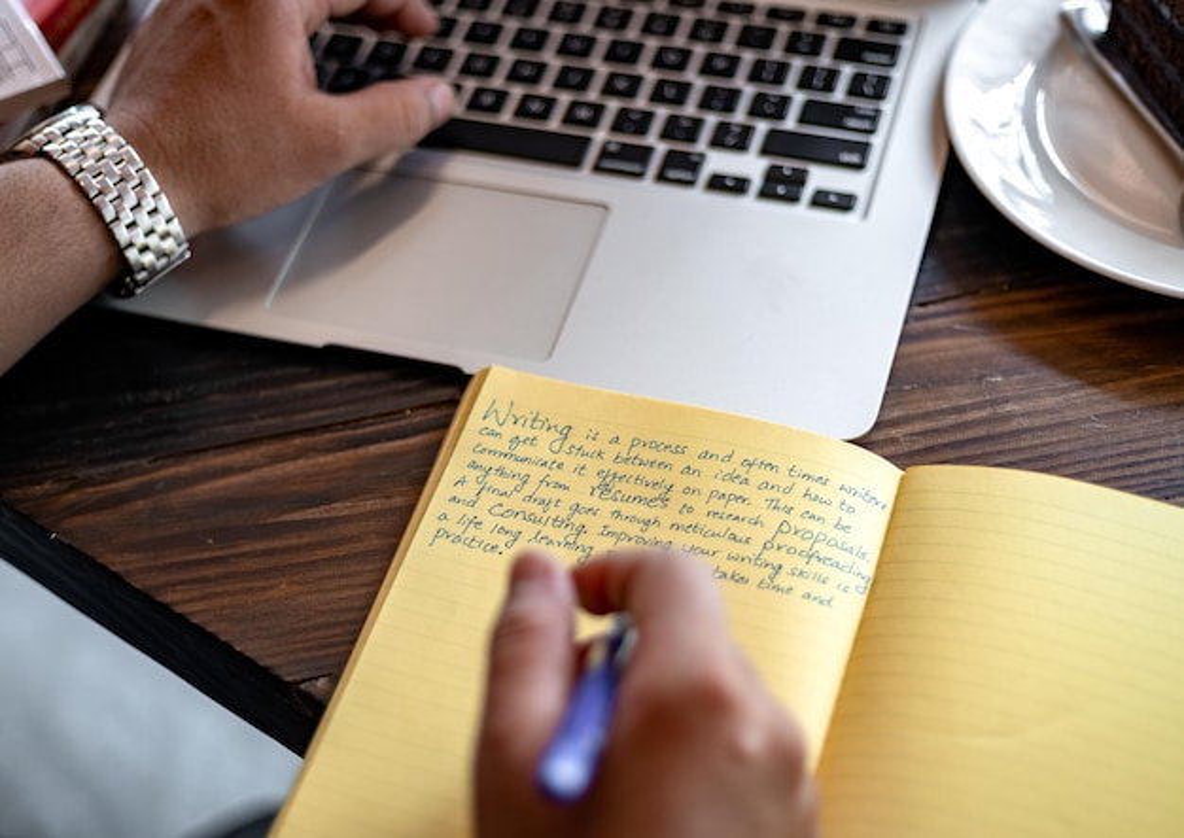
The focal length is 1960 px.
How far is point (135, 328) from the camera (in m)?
0.714
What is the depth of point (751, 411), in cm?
64.9
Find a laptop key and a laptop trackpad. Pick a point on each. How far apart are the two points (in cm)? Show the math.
Laptop key: at (511, 142), depth ≈ 73.4 cm
Laptop trackpad: at (441, 265), depth ≈ 70.8 cm
Offset across the image ≈ 5.4 cm
Depth offset = 73.4 − 70.8 = 2.6 cm
Total distance = √(offset across the image² + depth offset²) = √(5.4² + 2.6²) = 6.0 cm
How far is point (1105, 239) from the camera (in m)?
0.667
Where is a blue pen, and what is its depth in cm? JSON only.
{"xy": [587, 717], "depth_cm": 46.3}
